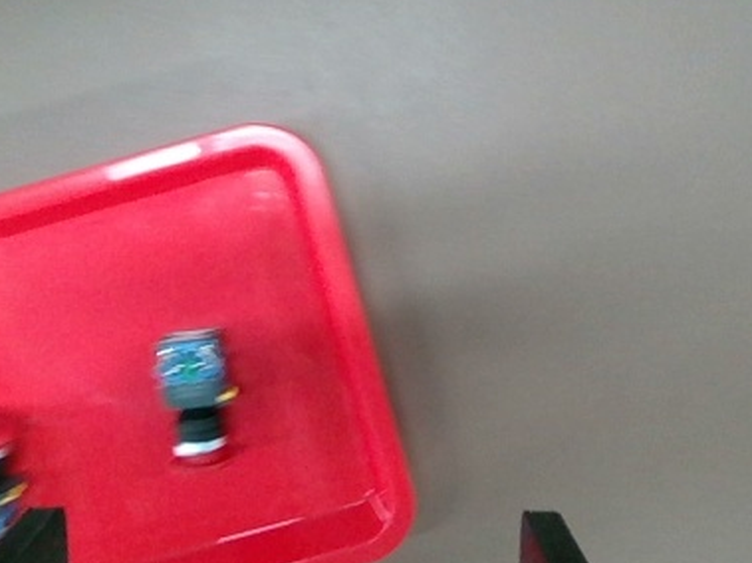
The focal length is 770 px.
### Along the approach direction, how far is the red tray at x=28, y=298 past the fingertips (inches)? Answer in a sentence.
Along the tool axis, the red tray at x=28, y=298 sits beyond the tool tip by 11.4 in.

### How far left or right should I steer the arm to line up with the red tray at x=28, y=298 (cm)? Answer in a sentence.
To line the gripper up with the red tray at x=28, y=298, it needs to move 17.7 cm to the left.

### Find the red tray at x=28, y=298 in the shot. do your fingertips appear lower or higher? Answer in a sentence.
In the shot, the fingertips appear lower than the red tray at x=28, y=298.

